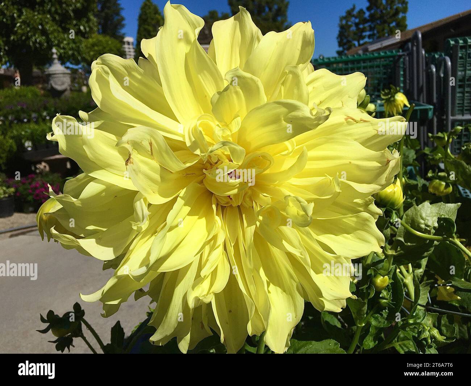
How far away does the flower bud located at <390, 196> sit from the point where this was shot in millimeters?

434mm

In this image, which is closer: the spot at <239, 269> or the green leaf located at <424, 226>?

the spot at <239, 269>

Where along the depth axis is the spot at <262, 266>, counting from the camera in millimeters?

356mm

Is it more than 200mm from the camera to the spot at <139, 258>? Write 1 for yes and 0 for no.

1

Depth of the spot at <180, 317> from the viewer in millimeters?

334mm

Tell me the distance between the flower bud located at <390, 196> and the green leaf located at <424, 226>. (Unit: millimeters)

59mm

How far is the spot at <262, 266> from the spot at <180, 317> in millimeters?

68mm

